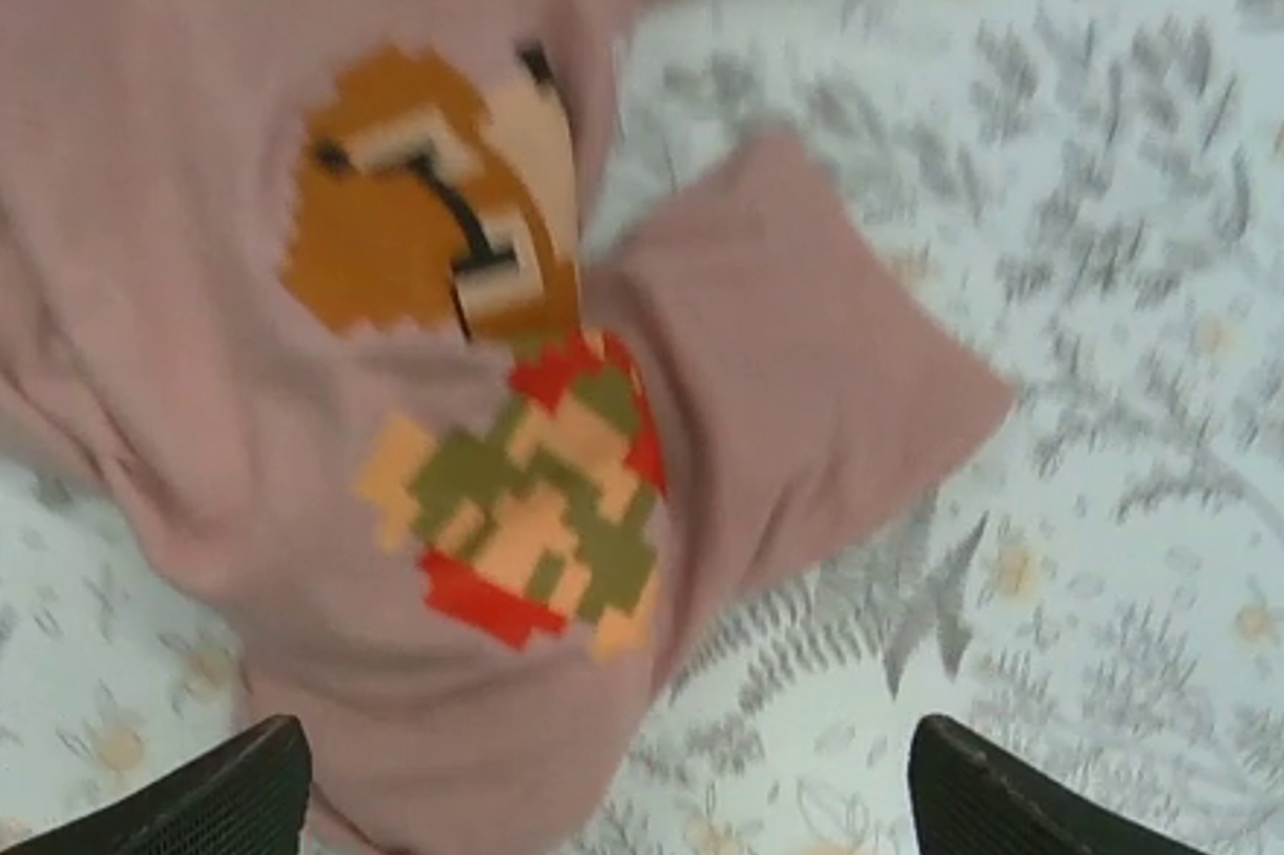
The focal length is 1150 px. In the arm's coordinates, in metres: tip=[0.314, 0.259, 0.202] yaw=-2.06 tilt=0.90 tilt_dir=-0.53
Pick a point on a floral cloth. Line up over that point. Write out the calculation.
Floral cloth: at (1203, 147)
Going straight down, the gripper lands at: (581, 690)
Offset right in the image: about 0.192 m
Offset up in the image: about 0.166 m
Image right, in the arm's axes = (cos(yaw), sin(yaw)) = (cos(-2.06), sin(-2.06)) = (-0.470, -0.883)
Image up, in the arm's axes = (-sin(yaw), cos(yaw)) = (0.883, -0.470)
Move = offset right * image right + offset up * image up = 0.192 * (-0.470, -0.883) + 0.166 * (0.883, -0.470) = (0.056, -0.248) m
Goal = tip + move = (0.314, 0.259) + (0.056, -0.248) = (0.370, 0.011) m
Distance to move = sqrt(0.056^2 + (-0.248)^2) = 0.254 m
Lined up already (within 0.02 m)? 0.254 >= 0.02, so no
